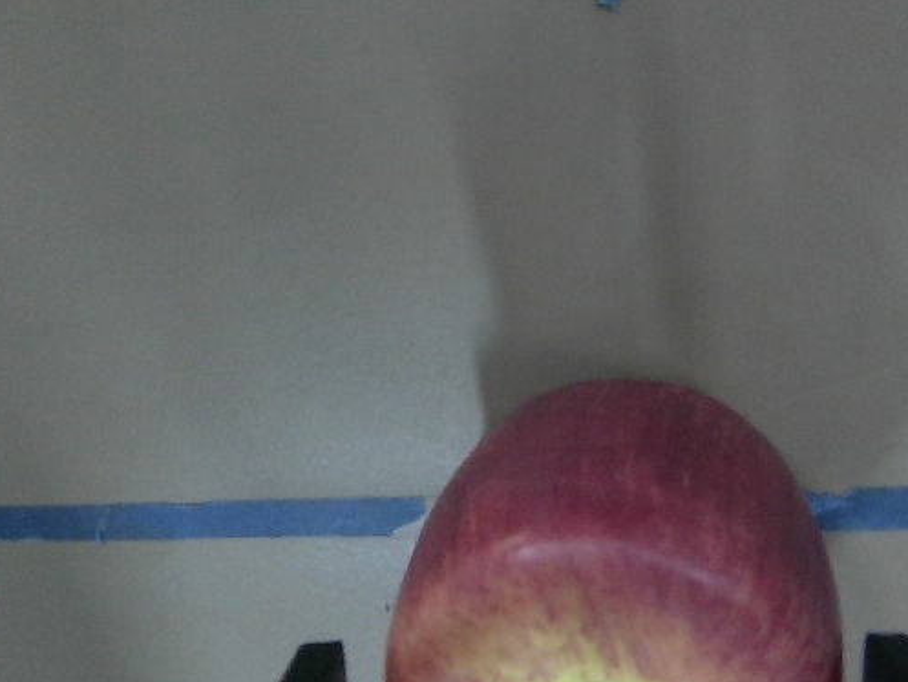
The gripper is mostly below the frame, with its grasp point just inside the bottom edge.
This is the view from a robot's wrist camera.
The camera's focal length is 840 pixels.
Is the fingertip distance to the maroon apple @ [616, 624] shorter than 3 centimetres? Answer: No
